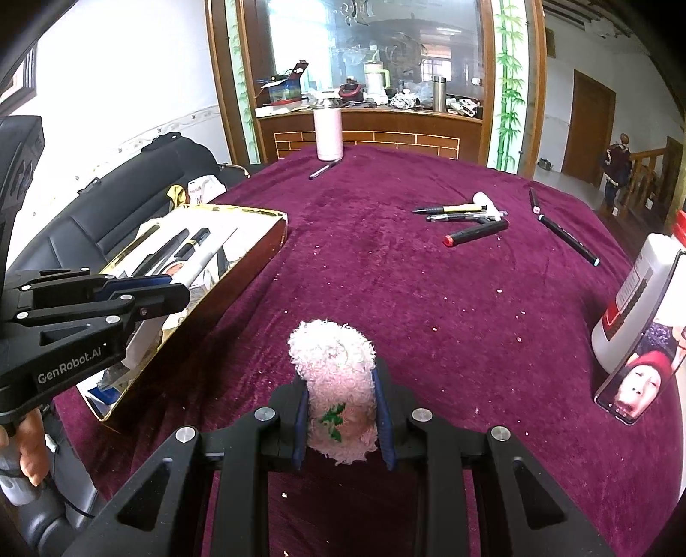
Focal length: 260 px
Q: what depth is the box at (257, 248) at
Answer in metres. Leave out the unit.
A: 0.289
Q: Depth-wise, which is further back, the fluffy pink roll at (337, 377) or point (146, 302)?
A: point (146, 302)
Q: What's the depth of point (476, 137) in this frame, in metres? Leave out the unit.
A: 0.921
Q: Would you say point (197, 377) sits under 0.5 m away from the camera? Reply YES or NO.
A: YES
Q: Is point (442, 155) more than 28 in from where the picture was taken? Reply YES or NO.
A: YES
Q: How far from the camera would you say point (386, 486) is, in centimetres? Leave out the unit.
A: 14.2
